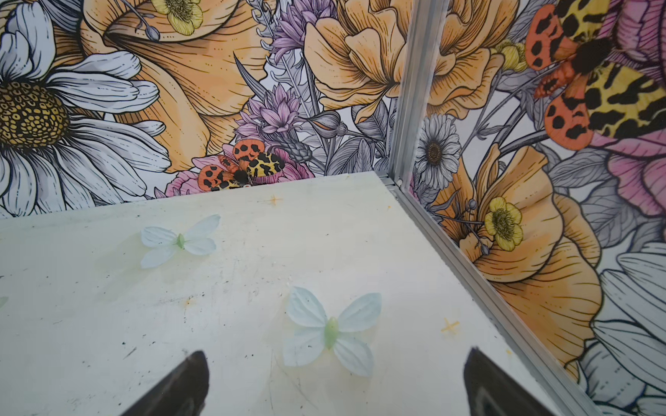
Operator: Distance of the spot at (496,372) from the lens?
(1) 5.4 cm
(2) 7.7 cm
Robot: (2) 7.7 cm
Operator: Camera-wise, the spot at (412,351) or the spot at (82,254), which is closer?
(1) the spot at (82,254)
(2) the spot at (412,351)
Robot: (2) the spot at (412,351)
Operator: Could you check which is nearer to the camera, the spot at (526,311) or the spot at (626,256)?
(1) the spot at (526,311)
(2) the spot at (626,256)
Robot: (2) the spot at (626,256)
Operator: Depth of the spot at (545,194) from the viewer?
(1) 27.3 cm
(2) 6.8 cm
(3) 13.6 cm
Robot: (1) 27.3 cm
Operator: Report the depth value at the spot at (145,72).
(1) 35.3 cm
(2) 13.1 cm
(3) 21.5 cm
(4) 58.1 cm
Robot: (1) 35.3 cm
